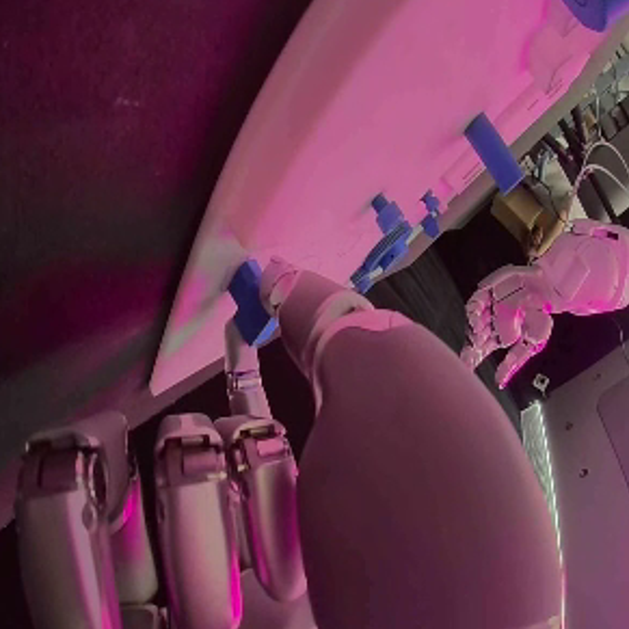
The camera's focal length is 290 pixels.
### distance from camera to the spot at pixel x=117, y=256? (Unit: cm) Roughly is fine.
8 cm.

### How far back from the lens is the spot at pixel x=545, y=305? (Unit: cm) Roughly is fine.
31 cm.

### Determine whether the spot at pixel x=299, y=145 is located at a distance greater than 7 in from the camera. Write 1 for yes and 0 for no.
0

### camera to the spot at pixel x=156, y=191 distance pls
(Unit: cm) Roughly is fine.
8 cm.

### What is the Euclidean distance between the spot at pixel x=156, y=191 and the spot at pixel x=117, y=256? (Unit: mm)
22 mm.

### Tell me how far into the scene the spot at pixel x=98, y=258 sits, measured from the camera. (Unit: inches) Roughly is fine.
3 in.

